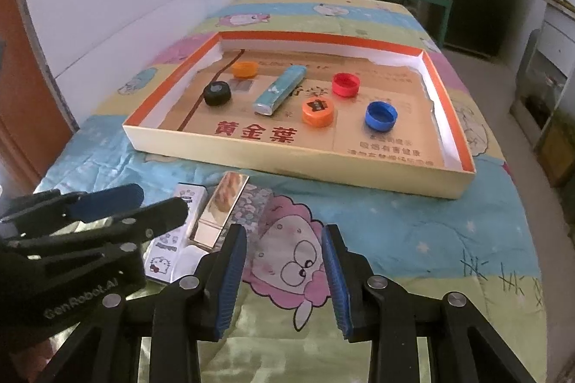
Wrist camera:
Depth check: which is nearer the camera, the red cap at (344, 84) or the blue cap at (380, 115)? the blue cap
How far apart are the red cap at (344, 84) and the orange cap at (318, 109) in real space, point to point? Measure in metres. 0.065 metres
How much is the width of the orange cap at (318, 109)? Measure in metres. 0.029 metres
